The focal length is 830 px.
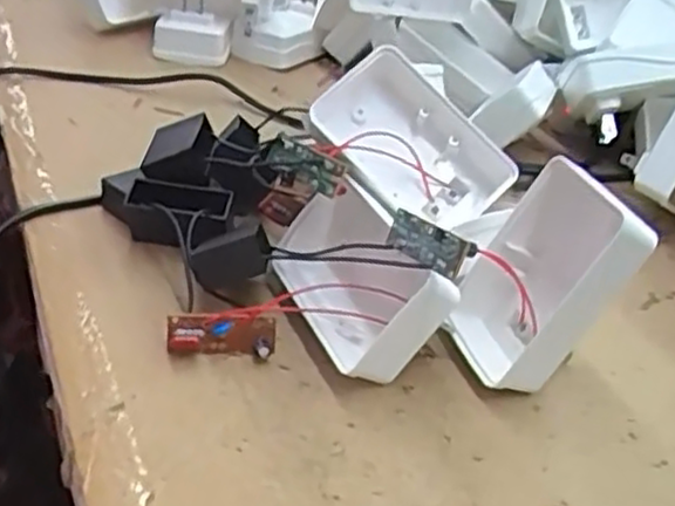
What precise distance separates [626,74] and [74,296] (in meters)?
0.353

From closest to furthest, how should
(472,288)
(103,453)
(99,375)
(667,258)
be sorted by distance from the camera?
1. (103,453)
2. (99,375)
3. (472,288)
4. (667,258)

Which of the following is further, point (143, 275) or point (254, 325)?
point (143, 275)

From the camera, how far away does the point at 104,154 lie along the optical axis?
1.732 feet

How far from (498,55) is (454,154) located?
25.8cm

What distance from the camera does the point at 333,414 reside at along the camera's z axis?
0.327 m

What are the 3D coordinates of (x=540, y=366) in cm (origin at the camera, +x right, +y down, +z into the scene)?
(8.3, 4.6, 33.9)

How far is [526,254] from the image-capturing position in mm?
362

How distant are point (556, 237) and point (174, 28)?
0.386 meters

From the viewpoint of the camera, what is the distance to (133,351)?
35.2 centimetres

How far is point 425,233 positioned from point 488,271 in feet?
0.186

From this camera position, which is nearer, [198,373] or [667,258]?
[198,373]

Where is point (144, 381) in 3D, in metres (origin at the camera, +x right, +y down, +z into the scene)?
(-0.077, 0.051, 0.333)

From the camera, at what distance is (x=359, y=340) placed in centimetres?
36.0

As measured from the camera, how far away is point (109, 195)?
427 mm

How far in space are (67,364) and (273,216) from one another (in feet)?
0.390

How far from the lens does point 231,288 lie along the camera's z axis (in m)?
0.361

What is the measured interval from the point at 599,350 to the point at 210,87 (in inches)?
12.74

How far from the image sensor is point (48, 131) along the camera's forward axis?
0.544 meters

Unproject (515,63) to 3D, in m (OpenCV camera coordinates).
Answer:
(0.134, -0.143, 0.623)

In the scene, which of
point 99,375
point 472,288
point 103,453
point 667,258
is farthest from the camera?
point 667,258

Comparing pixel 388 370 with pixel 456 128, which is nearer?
pixel 388 370

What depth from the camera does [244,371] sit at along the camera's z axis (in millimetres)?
342
